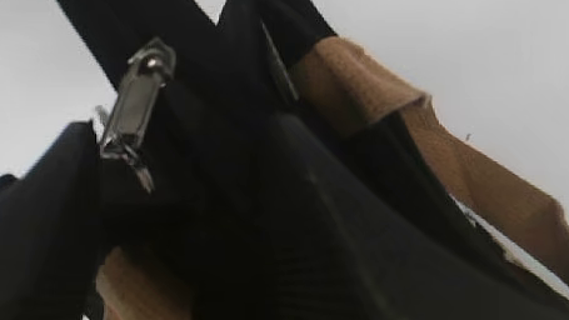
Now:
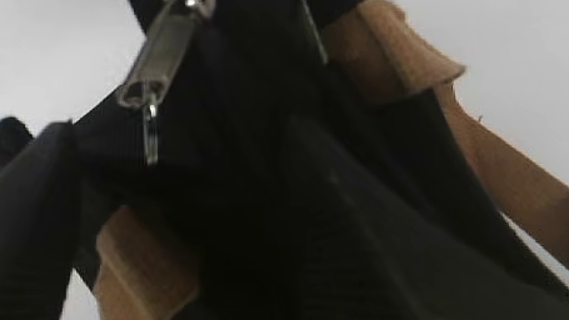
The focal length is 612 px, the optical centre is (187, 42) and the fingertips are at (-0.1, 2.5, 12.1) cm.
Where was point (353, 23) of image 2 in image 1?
[313, 61]
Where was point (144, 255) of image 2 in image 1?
[138, 293]
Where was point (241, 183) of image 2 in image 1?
[221, 214]
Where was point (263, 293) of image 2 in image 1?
[251, 315]
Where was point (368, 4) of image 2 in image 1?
[324, 43]
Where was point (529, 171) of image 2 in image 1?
[513, 184]
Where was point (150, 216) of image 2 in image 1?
[141, 251]
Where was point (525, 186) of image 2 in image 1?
[511, 199]
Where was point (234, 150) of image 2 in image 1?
[211, 185]
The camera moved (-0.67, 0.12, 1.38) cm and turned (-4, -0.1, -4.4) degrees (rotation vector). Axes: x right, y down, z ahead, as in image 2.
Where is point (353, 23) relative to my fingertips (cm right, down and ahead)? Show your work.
In image 1: (313, 61)
Lens distortion: small
With the camera's turn undone = (313, 61) rotated by (4, 0.1, 4.4) degrees = (314, 28)
Disparity in x = 314 - 353 = -39 px
Pixels from centre = 314 - 187 = 127 px
Depth = (focal length * move right - pixels from centre * move ahead) / disparity = (612 * (-0.67) - 127 * 1.38) / (-39) = (-410.04 - 175.26) / (-39) = -585.3 / (-39) = 15.0 cm
Right of the camera = (x - centre x) * depth / focal length = (353 - 187) * 15.0 / 612 = 4.1 cm
Down from the camera = (y - centre y) * depth / focal length = (23 - 42) * 15.0 / 612 = -0.5 cm
From the fingertips = (right, down, depth) - fingertips = (4.1, -0.5, 15.0) - (-0.1, 2.5, 12.1) = (4.2, -3.0, 2.9) cm
Would closing now pinch that exact spot? no
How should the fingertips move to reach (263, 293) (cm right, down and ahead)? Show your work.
In image 1: (251, 315)
Lens distortion: small
With the camera's turn undone = (251, 315) rotated by (4, 0.1, 4.4) degrees = (231, 269)
Disparity in x = 231 - 263 = -32 px
Pixels from centre = 231 - 187 = 44 px
Depth = (focal length * move right - pixels from centre * move ahead) / disparity = (612 * (-0.67) - 44 * 1.38) / (-32) = (-410.04 - 60.72) / (-32) = -470.76 / (-32) = 14.7 cm
Right of the camera = (x - centre x) * depth / focal length = (263 - 187) * 14.7 / 612 = 1.8 cm
Down from the camera = (y - centre y) * depth / focal length = (293 - 42) * 14.7 / 612 = 6.0 cm
From the fingertips = (right, down, depth) - fingertips = (1.8, 6.0, 14.7) - (-0.1, 2.5, 12.1) = (1.9, 3.5, 2.6) cm
Would closing now pinch that exact spot? no
